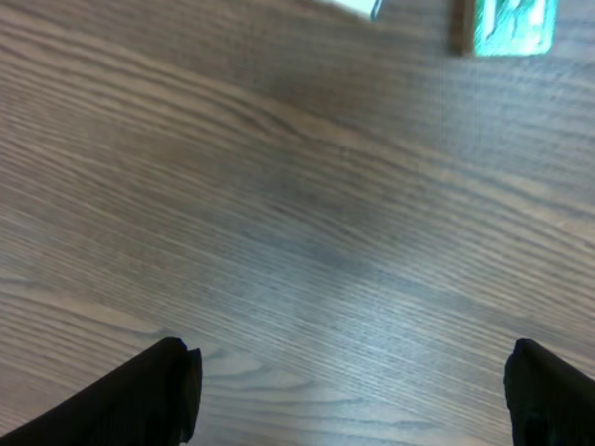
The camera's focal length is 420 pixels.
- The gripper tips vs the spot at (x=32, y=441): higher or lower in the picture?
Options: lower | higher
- higher
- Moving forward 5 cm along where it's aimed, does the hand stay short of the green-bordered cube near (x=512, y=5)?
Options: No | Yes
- Yes
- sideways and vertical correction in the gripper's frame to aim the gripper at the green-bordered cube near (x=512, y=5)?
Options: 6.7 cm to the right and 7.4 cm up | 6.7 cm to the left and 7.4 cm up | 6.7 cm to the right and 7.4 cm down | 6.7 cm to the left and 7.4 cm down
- 6.7 cm to the right and 7.4 cm up
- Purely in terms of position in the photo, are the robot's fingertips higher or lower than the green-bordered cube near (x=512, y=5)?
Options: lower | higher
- lower
